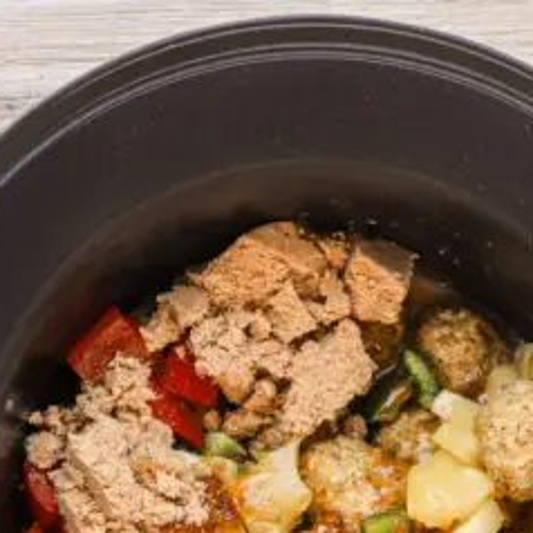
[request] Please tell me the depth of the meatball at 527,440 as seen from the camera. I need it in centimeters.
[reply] 54.5 centimeters.
